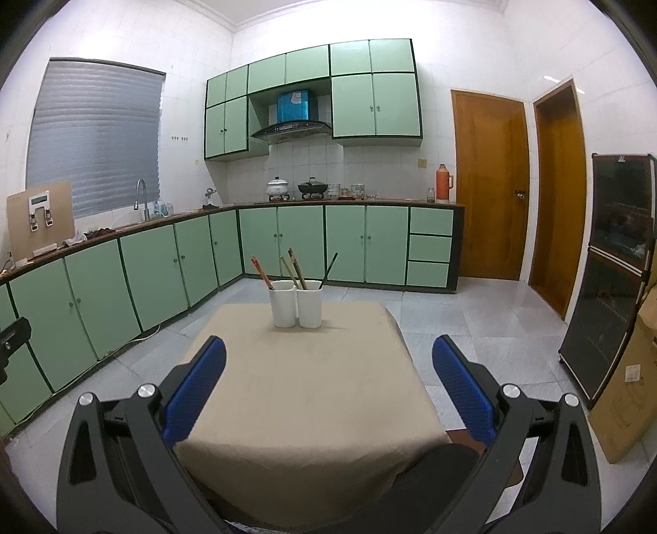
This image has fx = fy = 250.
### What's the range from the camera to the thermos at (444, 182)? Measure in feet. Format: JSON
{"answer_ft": 6.5}

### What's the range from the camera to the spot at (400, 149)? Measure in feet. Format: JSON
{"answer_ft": 7.6}

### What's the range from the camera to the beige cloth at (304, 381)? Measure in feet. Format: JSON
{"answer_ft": 1.6}

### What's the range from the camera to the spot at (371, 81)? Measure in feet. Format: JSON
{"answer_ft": 5.8}

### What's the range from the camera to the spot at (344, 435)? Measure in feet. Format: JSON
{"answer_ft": 1.2}

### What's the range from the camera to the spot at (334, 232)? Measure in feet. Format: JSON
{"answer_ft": 7.3}

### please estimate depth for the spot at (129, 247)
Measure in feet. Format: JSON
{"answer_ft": 4.2}

